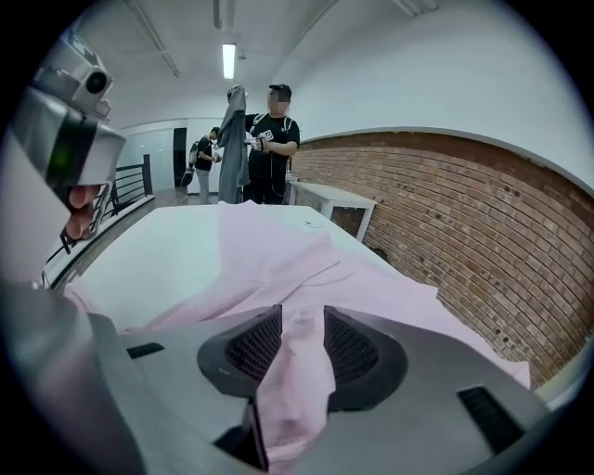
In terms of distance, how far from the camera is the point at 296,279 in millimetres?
194

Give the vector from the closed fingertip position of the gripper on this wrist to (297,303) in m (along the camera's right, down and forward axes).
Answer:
(0.004, 0.024, 0.050)

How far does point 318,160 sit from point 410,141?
4.605 ft

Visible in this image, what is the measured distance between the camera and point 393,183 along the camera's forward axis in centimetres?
104.2

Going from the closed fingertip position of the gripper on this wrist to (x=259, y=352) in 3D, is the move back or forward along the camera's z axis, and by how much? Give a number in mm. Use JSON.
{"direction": "back", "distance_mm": 30}

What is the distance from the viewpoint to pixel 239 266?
204mm

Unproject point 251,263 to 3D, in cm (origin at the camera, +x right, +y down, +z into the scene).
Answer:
(-7.6, 4.0, 21.4)

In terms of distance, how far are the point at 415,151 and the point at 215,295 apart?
4.661ft

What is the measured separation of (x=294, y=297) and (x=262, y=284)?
1.88 inches

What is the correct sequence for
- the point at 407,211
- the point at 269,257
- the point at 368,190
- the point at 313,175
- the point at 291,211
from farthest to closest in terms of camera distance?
the point at 313,175, the point at 368,190, the point at 407,211, the point at 291,211, the point at 269,257

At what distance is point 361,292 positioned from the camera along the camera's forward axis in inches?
7.06

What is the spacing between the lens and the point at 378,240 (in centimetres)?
124.0

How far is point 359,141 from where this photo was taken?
1.281 m

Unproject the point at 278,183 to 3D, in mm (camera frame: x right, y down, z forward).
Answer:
(-183, -486, 1159)

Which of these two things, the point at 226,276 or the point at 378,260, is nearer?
the point at 226,276

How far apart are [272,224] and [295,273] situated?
0.190 meters

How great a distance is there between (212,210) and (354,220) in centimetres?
139.2

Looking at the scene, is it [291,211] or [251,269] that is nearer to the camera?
[251,269]

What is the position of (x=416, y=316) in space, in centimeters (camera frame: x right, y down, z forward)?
(16.0, 10.7, 14.4)

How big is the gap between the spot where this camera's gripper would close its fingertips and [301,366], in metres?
0.059

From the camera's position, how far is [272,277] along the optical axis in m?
0.193

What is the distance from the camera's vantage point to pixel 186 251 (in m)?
0.211

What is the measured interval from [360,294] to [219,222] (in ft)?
1.141

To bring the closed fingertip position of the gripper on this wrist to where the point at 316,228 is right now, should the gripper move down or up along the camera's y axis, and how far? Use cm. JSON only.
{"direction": "up", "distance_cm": 8.1}

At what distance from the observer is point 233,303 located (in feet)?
0.470

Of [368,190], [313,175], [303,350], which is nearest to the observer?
[303,350]

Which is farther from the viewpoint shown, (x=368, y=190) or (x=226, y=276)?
(x=368, y=190)
